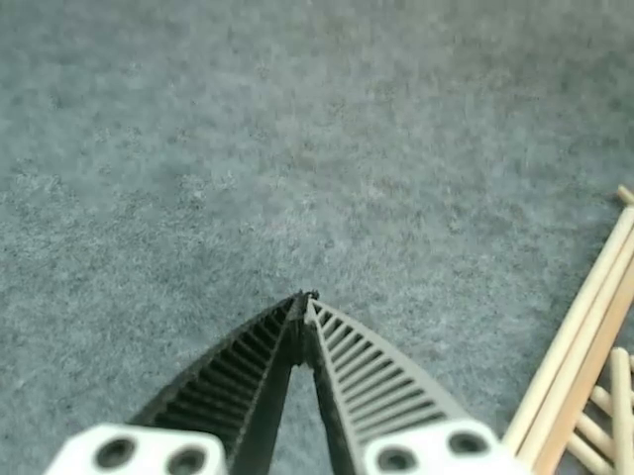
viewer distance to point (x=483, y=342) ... 171 millimeters
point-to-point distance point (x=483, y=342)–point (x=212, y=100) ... 191 millimeters
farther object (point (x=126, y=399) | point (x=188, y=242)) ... Point (x=188, y=242)
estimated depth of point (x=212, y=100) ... 256 millimeters
